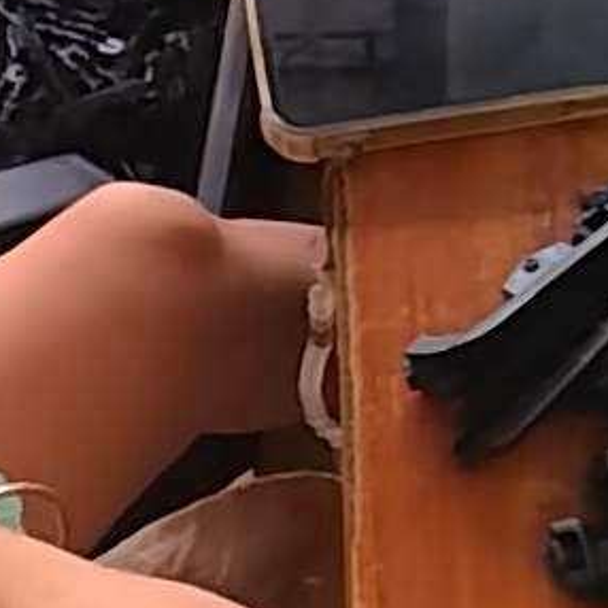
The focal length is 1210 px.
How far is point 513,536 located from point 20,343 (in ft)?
0.672

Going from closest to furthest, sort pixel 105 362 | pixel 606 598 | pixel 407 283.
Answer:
pixel 606 598, pixel 407 283, pixel 105 362

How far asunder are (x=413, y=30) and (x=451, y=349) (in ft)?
0.367

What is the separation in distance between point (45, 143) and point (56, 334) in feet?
1.190

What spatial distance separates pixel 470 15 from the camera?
1.151 feet

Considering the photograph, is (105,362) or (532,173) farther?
(105,362)

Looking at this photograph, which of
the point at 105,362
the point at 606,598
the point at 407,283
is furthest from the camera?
the point at 105,362

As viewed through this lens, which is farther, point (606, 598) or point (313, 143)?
point (313, 143)

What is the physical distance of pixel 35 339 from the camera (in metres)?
0.417

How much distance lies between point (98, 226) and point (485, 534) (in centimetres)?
20.4

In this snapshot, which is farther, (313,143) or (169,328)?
(169,328)

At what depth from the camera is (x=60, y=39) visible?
0.845 metres

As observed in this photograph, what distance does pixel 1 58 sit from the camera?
32.94 inches

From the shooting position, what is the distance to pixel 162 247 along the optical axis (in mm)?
434

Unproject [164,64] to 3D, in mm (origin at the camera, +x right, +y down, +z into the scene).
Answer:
(-96, -164, 823)

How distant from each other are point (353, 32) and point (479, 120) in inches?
1.81

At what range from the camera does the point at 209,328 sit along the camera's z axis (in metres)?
0.428

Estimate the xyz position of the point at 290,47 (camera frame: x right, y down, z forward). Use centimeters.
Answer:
(-0.4, -7.4, 34.8)

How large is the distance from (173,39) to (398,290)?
56.8 cm

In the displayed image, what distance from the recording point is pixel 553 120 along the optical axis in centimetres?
33.8

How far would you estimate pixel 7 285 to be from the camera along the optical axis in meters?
0.422

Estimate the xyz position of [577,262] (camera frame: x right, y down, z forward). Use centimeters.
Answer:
(6.5, -1.0, 28.9)

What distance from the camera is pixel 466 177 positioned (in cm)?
33.3
